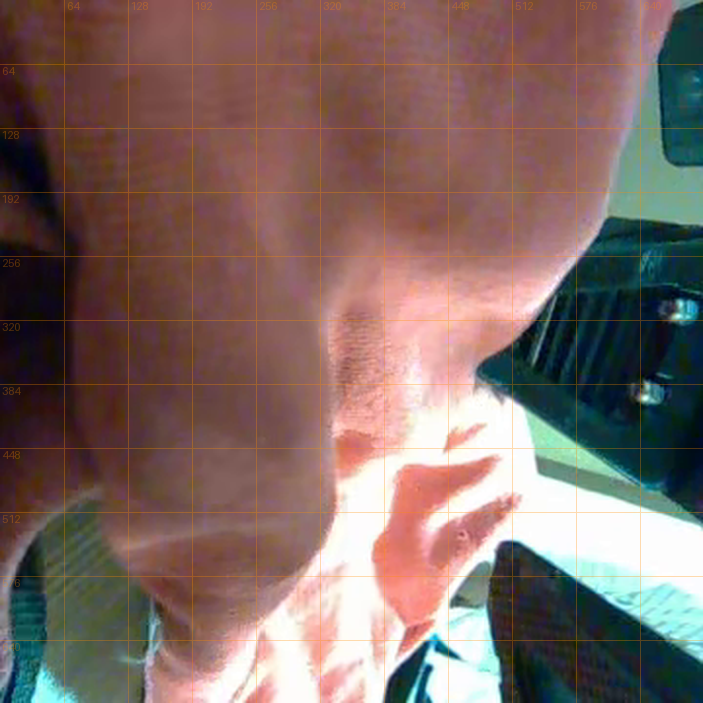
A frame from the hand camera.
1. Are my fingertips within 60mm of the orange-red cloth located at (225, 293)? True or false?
true
